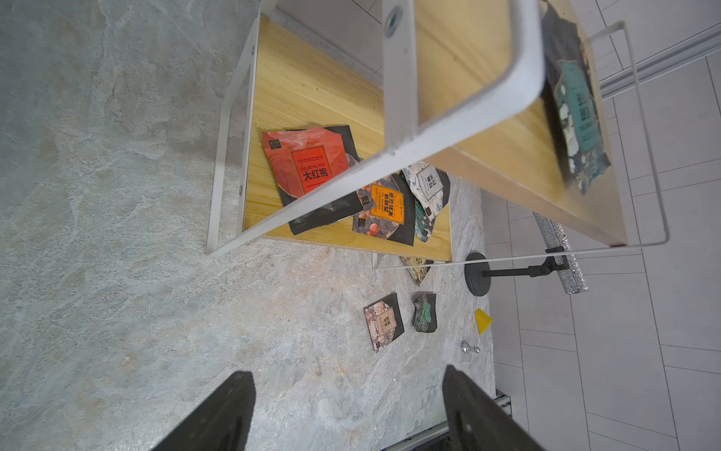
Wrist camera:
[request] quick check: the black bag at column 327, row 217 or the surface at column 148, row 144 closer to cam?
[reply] The black bag at column 327, row 217
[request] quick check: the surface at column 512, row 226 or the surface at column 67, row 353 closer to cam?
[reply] The surface at column 67, row 353
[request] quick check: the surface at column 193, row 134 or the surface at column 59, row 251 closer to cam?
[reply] The surface at column 59, row 251
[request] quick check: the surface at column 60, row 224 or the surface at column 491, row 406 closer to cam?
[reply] The surface at column 491, row 406
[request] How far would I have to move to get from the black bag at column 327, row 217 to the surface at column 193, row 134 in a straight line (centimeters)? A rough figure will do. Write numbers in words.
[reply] Twenty-three centimetres
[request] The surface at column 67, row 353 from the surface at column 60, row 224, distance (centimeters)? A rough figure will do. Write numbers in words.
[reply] Twelve centimetres
